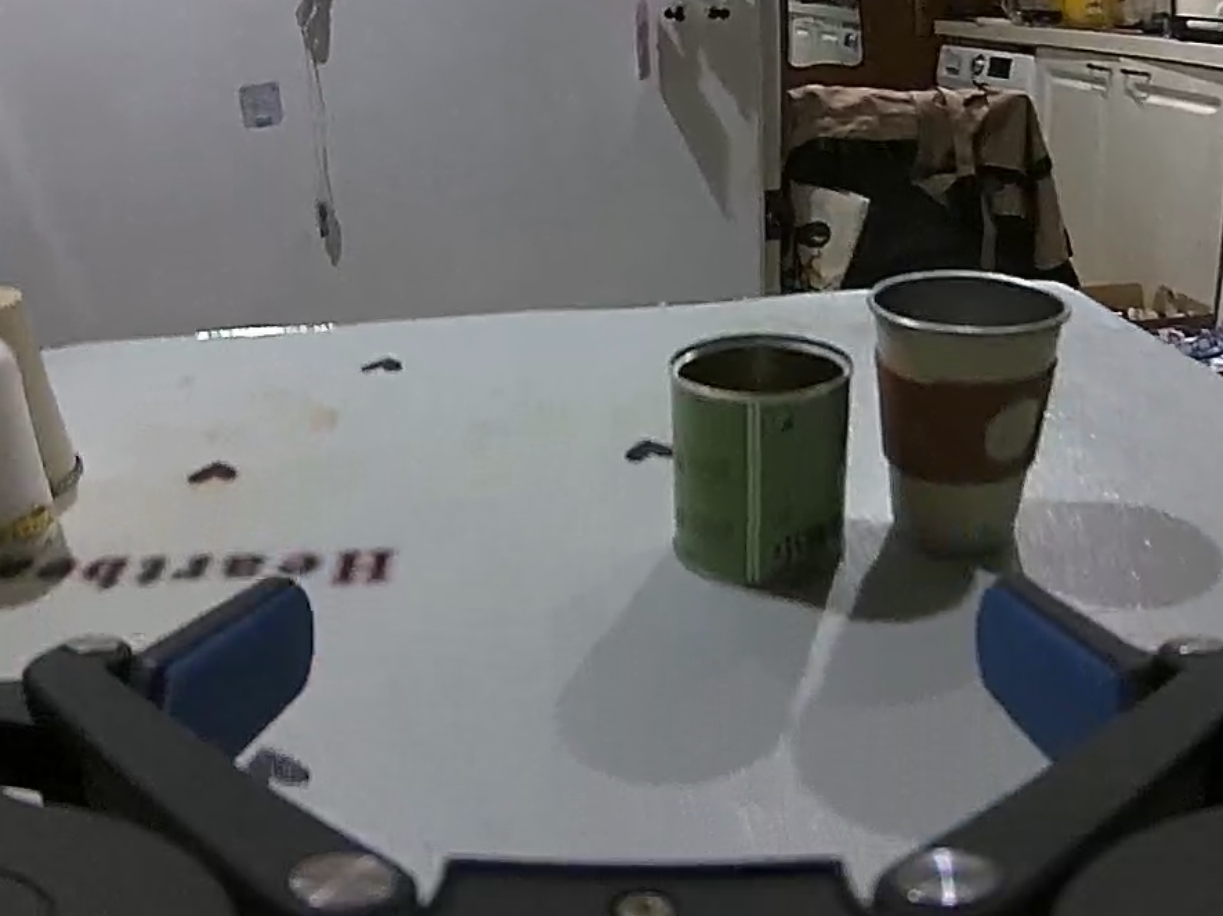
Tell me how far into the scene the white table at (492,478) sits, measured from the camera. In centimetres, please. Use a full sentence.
In camera coordinates, the white table at (492,478) has a depth of 50.0cm.
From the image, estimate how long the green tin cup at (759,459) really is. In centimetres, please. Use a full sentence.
Measured along its longest side, the green tin cup at (759,459) is about 10.8cm.
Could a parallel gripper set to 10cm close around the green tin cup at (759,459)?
Yes.
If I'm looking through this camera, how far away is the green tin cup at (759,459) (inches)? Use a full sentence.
The distance from the camera to the green tin cup at (759,459) is 15.0in.
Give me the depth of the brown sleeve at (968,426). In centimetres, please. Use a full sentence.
Relative to the camera, the brown sleeve at (968,426) sits at a depth of 38.4cm.
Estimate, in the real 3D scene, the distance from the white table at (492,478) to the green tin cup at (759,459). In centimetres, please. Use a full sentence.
From the white table at (492,478) to the green tin cup at (759,459) it is 17.0cm.
